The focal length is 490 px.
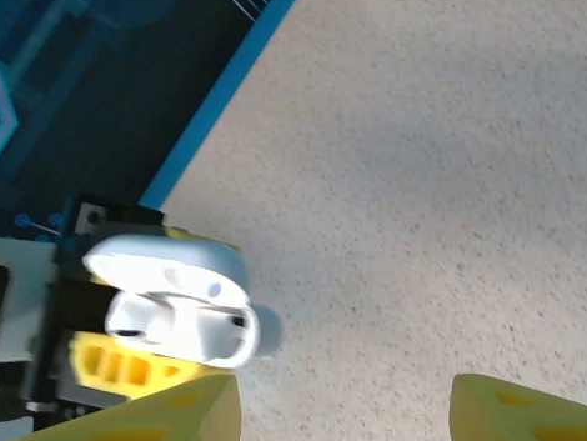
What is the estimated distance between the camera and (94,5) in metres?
0.667

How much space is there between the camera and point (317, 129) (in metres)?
0.621

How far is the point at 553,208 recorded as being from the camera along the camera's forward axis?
41.2 cm

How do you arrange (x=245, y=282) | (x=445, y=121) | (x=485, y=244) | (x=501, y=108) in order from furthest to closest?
(x=445, y=121) → (x=501, y=108) → (x=485, y=244) → (x=245, y=282)

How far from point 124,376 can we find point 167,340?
3.1 centimetres

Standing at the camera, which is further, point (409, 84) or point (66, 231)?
point (409, 84)

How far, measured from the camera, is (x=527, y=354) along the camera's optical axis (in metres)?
0.382

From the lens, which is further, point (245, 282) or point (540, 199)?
point (540, 199)

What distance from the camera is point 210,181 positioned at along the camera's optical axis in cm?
70.8

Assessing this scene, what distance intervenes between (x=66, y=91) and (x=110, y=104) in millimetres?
60

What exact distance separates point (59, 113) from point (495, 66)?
22.38 inches

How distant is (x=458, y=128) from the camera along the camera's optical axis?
1.637 ft

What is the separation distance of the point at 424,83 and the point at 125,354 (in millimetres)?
467

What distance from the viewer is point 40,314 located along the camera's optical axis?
0.738 ft

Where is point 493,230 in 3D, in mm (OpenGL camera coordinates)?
(185, -9, -437)

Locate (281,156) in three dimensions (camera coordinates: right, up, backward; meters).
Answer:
(-0.015, 0.083, -0.641)

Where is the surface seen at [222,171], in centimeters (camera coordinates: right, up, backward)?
(-9.8, 6.9, -70.2)

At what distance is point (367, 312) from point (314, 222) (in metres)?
0.133

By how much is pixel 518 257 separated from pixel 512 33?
0.832 ft

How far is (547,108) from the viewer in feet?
1.473

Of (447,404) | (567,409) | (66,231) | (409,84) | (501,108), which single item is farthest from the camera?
(409,84)

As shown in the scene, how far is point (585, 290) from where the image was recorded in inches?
14.70

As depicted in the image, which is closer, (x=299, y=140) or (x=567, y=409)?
(x=567, y=409)
